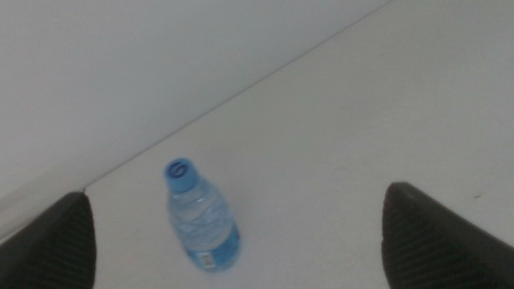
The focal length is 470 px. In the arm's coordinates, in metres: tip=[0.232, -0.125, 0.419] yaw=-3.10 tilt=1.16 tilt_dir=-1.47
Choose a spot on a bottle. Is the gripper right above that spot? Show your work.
Bottle: pixel (200, 225)
Where the gripper would land: below the image
Gap right in the image ≈ -0.082 m
Gap up in the image ≈ 0.194 m
Image right, in the arm's axes = (cos(yaw), sin(yaw)) = (cos(-3.10), sin(-3.10)) = (-0.999, -0.042)
Image up, in the arm's axes = (-sin(yaw), cos(yaw)) = (0.042, -0.999)
Move = gap right × image right + gap up × image up = -0.082 × (-0.999, -0.042) + 0.194 × (0.042, -0.999) = (0.090, -0.190) m
Goal = tip + move = (0.232, -0.125) + (0.090, -0.190) = (0.322, -0.315) m
Distance to move = √(0.090² + (-0.190)²) = 0.210 m
Lined up (within 0.02 m)? 0.210 ≥ 0.02, so no
